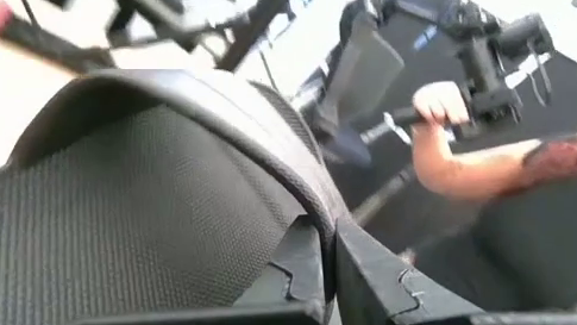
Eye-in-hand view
From the viewpoint of this photo, point (355, 14) is 780 mm away.
From the viewpoint of this photo, point (401, 241) is 2560 mm away.
From the viewpoint of this photo, point (324, 87) is 832 mm away.
From the viewpoint of this photo, point (234, 232) is 141 mm away.
From the viewpoint of this photo, point (251, 202) is 149 mm away.
